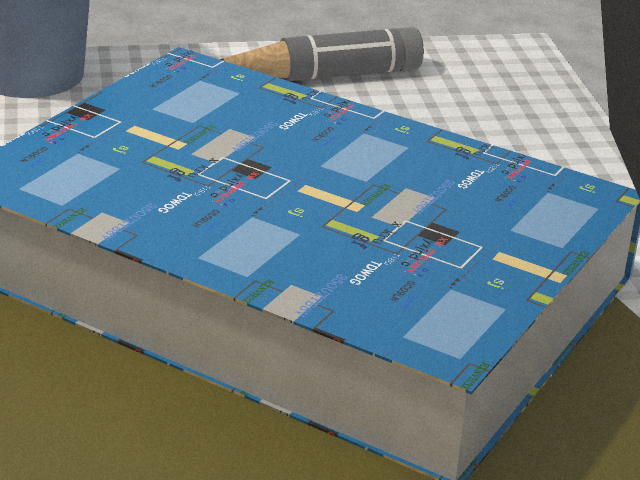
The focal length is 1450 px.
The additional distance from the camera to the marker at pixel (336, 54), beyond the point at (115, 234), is 17 centimetres.
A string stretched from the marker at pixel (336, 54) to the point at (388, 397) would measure 25 centimetres.
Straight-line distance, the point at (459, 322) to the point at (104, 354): 12 centimetres.
